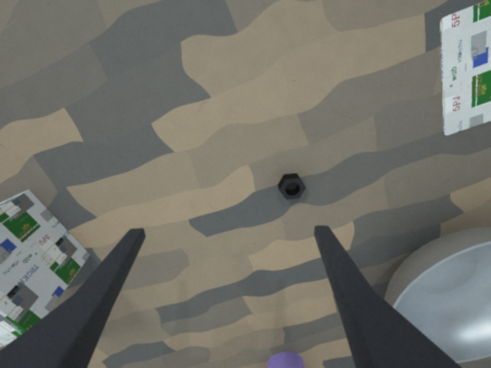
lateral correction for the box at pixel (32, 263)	left
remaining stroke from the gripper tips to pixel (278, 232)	9 centimetres
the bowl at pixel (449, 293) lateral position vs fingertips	right 23 centimetres
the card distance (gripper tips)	20 centimetres
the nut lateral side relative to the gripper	right
